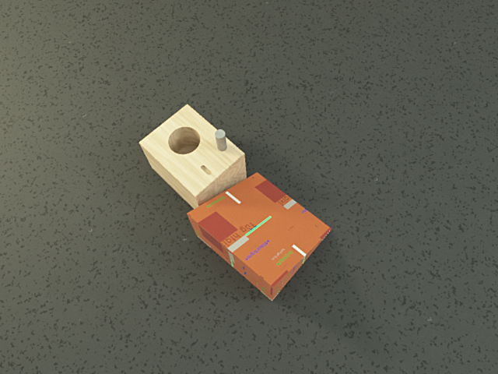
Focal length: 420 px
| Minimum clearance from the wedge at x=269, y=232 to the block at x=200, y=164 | 0.4 centimeters |
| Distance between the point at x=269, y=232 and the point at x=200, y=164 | 9.6 centimeters |
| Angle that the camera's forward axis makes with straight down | 25° |
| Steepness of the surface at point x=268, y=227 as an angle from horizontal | 33° |
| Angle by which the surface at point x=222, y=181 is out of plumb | 0° |
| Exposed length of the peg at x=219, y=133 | 2.5 centimeters |
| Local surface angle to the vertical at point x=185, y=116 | 90° |
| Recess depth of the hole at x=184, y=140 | 3.8 centimeters |
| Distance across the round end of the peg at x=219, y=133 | 1.0 centimeters |
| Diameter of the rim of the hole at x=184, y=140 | 3.3 centimeters |
